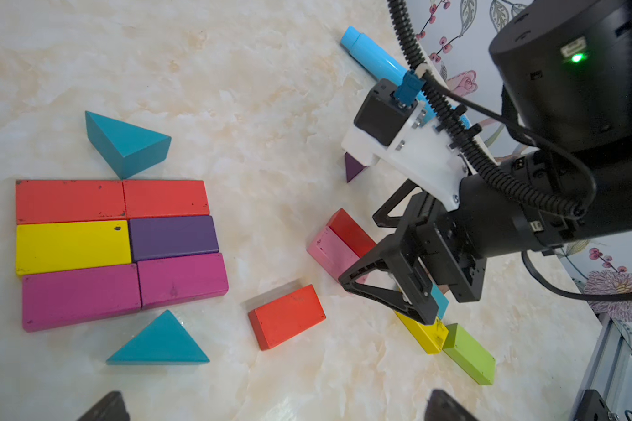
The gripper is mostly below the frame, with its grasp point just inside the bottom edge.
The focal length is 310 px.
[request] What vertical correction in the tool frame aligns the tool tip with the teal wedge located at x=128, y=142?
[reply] 44 mm up
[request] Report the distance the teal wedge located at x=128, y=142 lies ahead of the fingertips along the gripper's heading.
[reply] 161 mm
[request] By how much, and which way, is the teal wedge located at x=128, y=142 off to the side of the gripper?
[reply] 107 mm to the left
